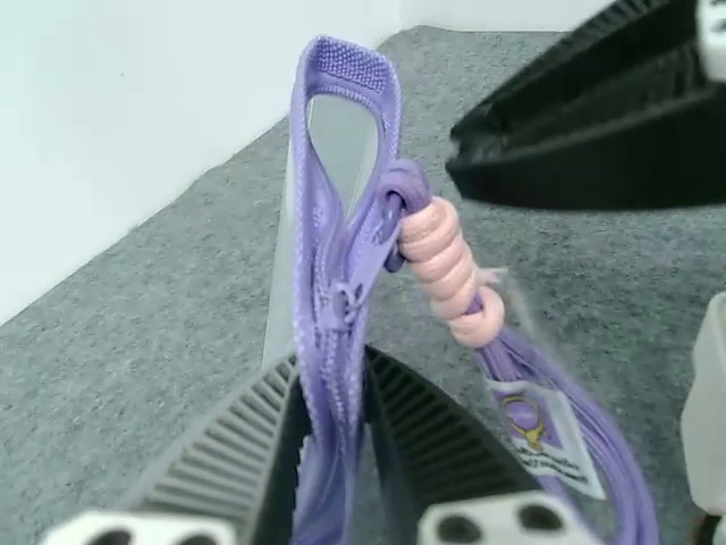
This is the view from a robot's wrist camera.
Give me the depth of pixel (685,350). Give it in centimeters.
About 28.0cm
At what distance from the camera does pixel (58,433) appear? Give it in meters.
About 0.346m
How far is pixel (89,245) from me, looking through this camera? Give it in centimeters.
About 50.9cm
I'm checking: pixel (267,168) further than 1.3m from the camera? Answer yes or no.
No
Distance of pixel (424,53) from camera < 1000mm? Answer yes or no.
Yes
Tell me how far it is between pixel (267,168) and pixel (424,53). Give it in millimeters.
About 295mm
